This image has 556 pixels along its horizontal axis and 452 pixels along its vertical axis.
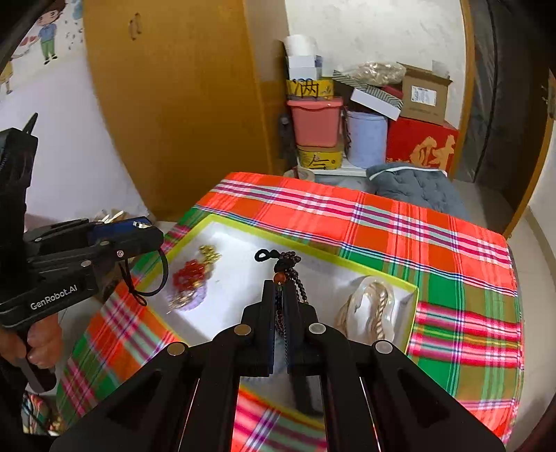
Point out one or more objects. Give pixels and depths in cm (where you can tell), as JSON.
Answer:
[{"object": "black cord bracelet", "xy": [153, 274]}, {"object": "clear holder", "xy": [372, 306]}, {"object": "tray", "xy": [382, 276], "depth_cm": 19.1}, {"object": "dark beaded strand", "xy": [288, 266]}, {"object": "plaid tablecloth", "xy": [452, 260], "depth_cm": 21.7}]

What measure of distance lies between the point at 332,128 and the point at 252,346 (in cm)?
89.2

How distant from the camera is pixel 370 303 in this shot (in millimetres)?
202

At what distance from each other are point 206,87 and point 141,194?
764 mm

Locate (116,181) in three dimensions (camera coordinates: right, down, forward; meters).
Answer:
(-0.839, -0.273, 0.872)

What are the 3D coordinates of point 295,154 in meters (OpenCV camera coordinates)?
(0.081, -0.334, 0.869)

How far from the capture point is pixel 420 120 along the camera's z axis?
2.319 ft

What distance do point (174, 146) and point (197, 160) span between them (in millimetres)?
117

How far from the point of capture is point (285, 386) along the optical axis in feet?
0.515

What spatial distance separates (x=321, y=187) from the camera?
353 millimetres

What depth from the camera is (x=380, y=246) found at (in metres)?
0.254

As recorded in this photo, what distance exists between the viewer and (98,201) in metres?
0.790

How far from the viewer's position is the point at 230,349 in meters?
0.065

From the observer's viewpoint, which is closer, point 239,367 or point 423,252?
point 239,367

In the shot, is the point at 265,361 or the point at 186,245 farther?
the point at 186,245

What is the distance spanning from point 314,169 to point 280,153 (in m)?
0.177

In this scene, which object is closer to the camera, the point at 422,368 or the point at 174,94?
the point at 422,368

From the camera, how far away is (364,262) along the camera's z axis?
242 millimetres
